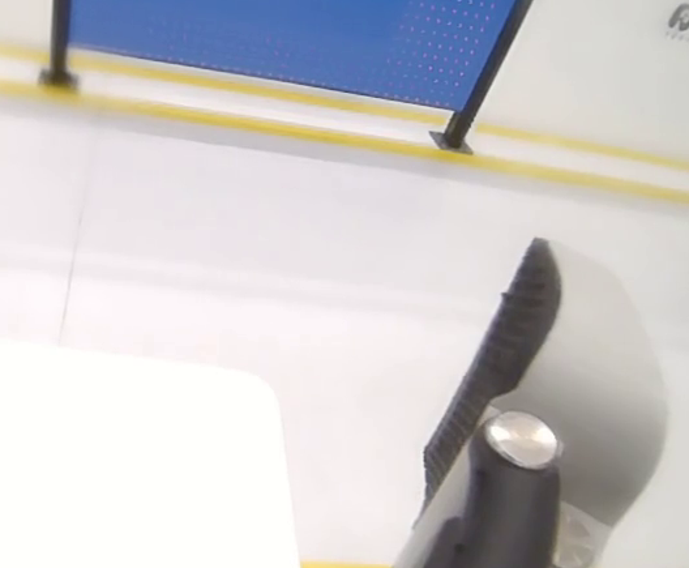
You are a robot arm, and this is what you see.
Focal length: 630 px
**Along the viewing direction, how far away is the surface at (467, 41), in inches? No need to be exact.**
It's 87 in away.

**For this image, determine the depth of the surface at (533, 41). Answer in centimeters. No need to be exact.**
227 cm, roughly.

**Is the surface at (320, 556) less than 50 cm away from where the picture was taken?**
No

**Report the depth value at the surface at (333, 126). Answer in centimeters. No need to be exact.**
The camera is 217 cm from the surface at (333, 126).

